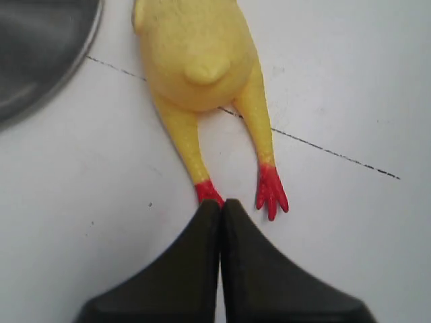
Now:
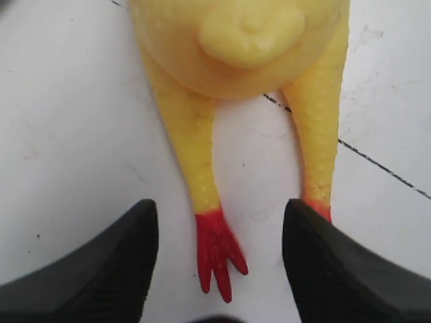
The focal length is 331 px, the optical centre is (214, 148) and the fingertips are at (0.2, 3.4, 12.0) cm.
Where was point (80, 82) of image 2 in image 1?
[113, 121]
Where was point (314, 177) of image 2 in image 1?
[262, 150]
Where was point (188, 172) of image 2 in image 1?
[187, 159]
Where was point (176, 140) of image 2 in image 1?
[177, 140]
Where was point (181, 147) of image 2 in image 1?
[180, 143]
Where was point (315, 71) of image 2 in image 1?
[247, 90]
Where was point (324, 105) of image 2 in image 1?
[257, 107]
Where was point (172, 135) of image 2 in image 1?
[174, 138]
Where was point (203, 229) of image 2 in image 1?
[200, 192]
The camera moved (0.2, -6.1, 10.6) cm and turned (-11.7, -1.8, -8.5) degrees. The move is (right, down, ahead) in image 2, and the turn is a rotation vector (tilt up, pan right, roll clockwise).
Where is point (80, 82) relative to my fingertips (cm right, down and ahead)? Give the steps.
Same point in image 1: (113, 121)
Lens distortion: small
With the camera's turn undone = (113, 121) rotated by (11.7, 1.8, 8.5) degrees = (131, 37)
Shift in x = 131 - 80 = 51 px
Pixels from centre = 131 - 214 = -83 px
Depth = (focal length * move right - pixels from centre * move ahead) / shift = (331 * 0.2 - (-83) * 10.6) / 51 = (66.2 - (-879.8)) / 51 = 946 / 51 = 18.5 cm
Right of the camera = (x - centre x) * depth / focal length = (80 - 214) * 18.5 / 331 = -7.5 cm
Down from the camera = (y - centre y) * depth / focal length = (82 - 148) * 18.5 / 331 = -3.7 cm
From the fingertips = (right, down, depth) - fingertips = (-7.5, -3.7, 18.5) - (0.2, 3.4, 12.0) = (-7.7, -7.1, 6.5) cm
Is that point where the fingertips would close? no
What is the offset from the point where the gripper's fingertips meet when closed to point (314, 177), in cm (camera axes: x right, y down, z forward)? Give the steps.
Same point in image 1: (262, 150)
Lens distortion: small
With the camera's turn undone = (262, 150) rotated by (11.7, 1.8, 8.5) degrees = (278, 90)
Shift in y = 90 - 177 = -87 px
Pixels from centre = 90 - 148 = -58 px
Depth = (focal length * move down - pixels from centre * move ahead) / shift = (331 * (-6.1) - (-58) * 10.6) / (-87) = (-2019.1 - (-614.8)) / (-87) = -1404.3 / (-87) = 16.1 cm
Right of the camera = (x - centre x) * depth / focal length = (314 - 214) * 16.1 / 331 = 4.9 cm
Down from the camera = (y - centre y) * depth / focal length = (177 - 148) * 16.1 / 331 = 1.4 cm
From the fingertips = (right, down, depth) - fingertips = (4.9, 1.4, 16.1) - (0.2, 3.4, 12.0) = (4.7, -2.0, 4.1) cm
Is that point where the fingertips would close? no
